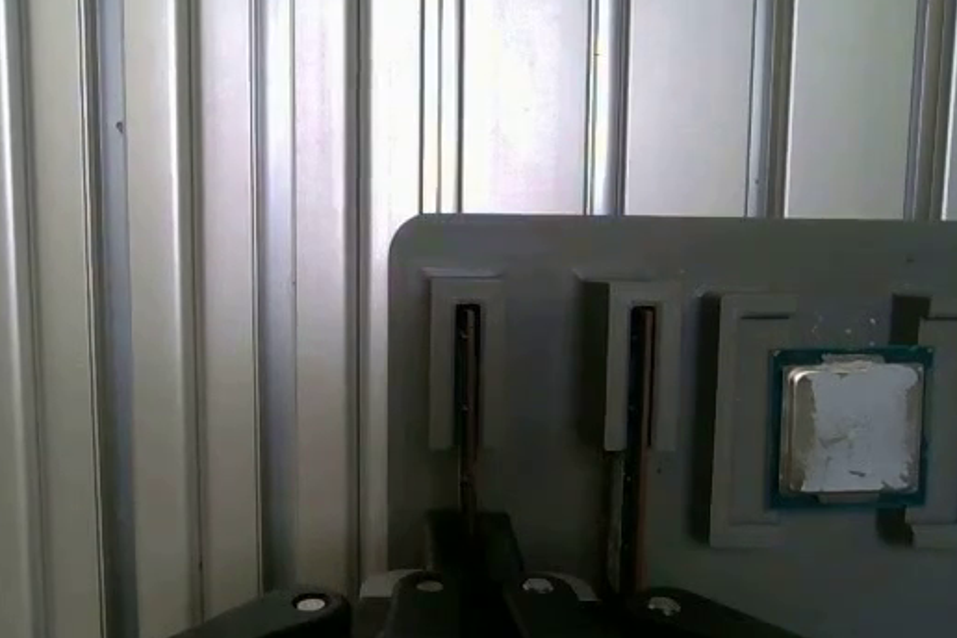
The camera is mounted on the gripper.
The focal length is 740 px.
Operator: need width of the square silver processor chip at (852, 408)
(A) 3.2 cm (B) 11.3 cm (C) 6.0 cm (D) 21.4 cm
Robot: (A)
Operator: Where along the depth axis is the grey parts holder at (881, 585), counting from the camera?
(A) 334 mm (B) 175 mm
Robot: (B)
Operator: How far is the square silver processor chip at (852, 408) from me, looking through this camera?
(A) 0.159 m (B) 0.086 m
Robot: (A)
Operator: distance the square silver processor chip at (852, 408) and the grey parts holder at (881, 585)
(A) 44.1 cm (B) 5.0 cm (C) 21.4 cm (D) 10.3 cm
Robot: (B)
